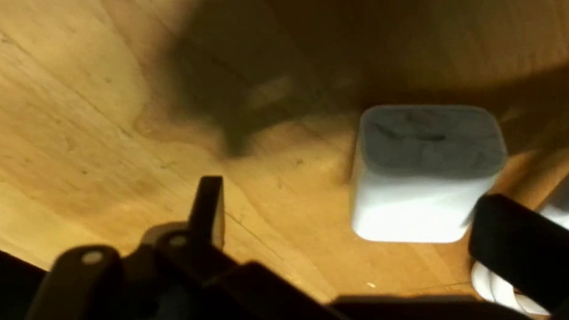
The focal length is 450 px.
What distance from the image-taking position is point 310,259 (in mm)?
239

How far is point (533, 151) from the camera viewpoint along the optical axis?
0.158 meters

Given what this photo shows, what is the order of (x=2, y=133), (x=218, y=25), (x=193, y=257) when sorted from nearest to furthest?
(x=193, y=257), (x=218, y=25), (x=2, y=133)

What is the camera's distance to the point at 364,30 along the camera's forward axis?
12.5 centimetres

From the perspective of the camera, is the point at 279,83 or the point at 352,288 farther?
the point at 352,288

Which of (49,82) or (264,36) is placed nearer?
(264,36)

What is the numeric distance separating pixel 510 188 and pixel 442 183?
0.199 ft

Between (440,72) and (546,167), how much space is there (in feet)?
0.209

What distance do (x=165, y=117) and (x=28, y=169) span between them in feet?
0.250

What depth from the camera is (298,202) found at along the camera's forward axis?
0.641 feet

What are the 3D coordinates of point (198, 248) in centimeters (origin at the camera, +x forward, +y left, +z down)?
(10.4, 2.0, 2.1)

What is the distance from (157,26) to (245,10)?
2.6 centimetres

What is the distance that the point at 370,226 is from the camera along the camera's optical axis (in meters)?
0.151

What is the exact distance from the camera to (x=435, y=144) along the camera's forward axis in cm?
13.3

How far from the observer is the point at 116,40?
0.437ft

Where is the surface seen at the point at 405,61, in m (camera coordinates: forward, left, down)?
(0.132, -0.035, -0.028)

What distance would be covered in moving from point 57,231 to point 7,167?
5.6cm

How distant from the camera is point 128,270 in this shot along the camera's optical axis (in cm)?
10.6

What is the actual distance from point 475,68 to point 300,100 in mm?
52

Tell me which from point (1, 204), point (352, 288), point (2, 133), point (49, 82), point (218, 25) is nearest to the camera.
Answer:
point (218, 25)

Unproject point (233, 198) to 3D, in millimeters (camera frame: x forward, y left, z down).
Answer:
(196, 22, 17)

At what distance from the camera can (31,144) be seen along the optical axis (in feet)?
0.577
